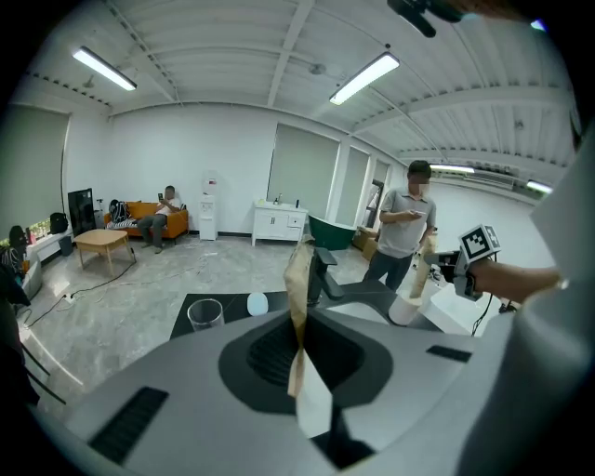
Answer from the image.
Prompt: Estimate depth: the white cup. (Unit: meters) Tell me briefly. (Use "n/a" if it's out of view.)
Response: The distance between the lens and the white cup is 0.35 m.

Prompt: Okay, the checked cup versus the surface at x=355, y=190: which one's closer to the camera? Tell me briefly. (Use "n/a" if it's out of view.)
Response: n/a

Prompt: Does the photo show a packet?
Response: yes

